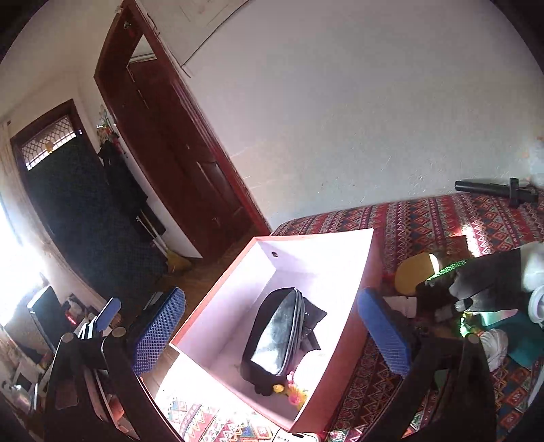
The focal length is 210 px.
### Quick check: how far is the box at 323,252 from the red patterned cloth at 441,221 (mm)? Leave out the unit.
326

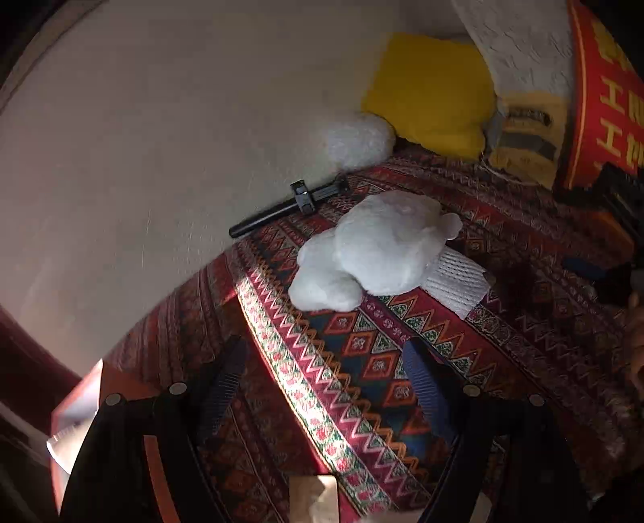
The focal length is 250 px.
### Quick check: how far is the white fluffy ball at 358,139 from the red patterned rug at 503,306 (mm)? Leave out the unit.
487

